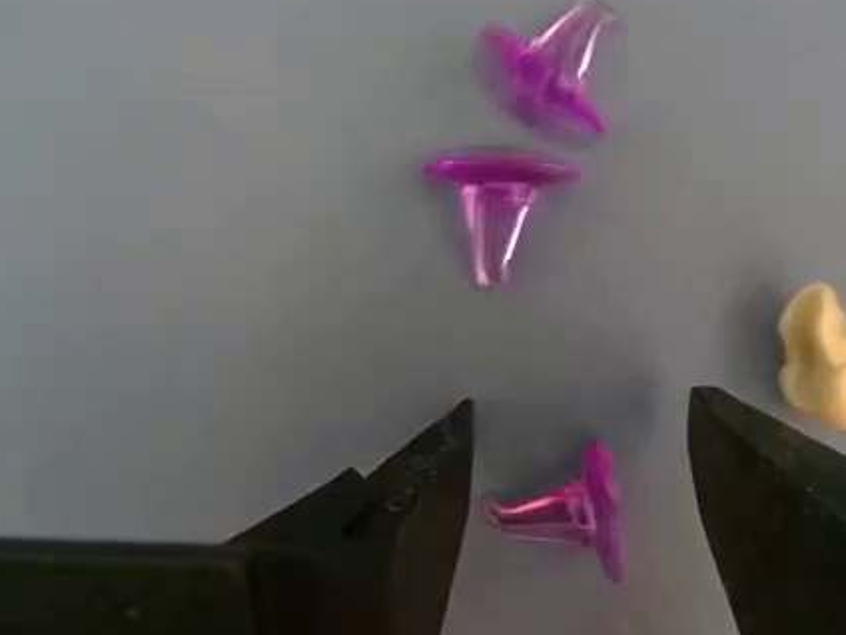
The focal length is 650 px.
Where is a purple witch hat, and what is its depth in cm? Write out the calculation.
Location: (533, 66)
Edges: (481, 58), (587, 67)
Apparent size = sqrt((587 - 481)^2 + (67 - 58)^2) = 106 px
Actual size: about 1.7 cm
Depth = focal length * actual size / apparent size = 650 * 1.7 / 106 = 10.4 cm
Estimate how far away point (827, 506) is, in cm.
6.6
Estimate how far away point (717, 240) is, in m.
0.111
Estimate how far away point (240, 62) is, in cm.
9.4
